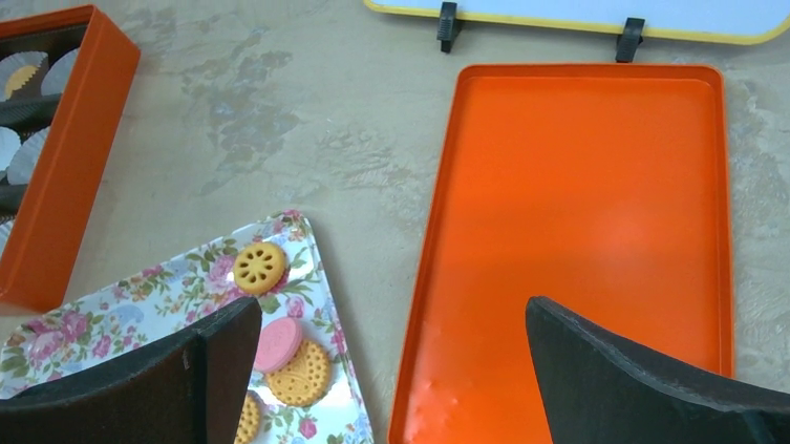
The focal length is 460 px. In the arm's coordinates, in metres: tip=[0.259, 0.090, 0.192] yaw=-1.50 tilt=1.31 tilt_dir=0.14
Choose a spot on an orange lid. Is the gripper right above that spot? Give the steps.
Orange lid: at (584, 241)
Spot straight below the gripper: (458, 383)
Gap right in the image ≈ 0.096 m
Gap up in the image ≈ 0.095 m
Image right, in the arm's axes = (cos(yaw), sin(yaw)) = (cos(-1.50), sin(-1.50)) = (0.071, -0.997)
Image up, in the arm's axes = (-sin(yaw), cos(yaw)) = (0.997, 0.071)
Move = gap right × image right + gap up × image up = 0.096 × (0.071, -0.997) + 0.095 × (0.997, 0.071) = (0.102, -0.089) m
Target = tip + move = (0.259, 0.090) + (0.102, -0.089) = (0.361, 0.001) m
Distance to move = √(0.102² + (-0.089)²) = 0.135 m
Lined up (within 0.02 m)? 0.135 ≥ 0.02, so no
